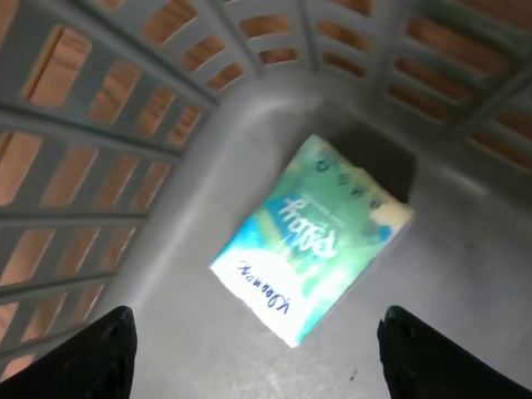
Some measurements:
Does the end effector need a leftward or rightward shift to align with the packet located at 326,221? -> Right, that's it.
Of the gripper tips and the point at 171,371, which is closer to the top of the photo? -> The gripper tips are closer to the top edge than the point at 171,371.
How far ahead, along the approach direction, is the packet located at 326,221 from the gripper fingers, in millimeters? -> 53 mm forward.
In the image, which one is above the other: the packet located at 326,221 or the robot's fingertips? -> The packet located at 326,221 appears above the robot's fingertips in the image.
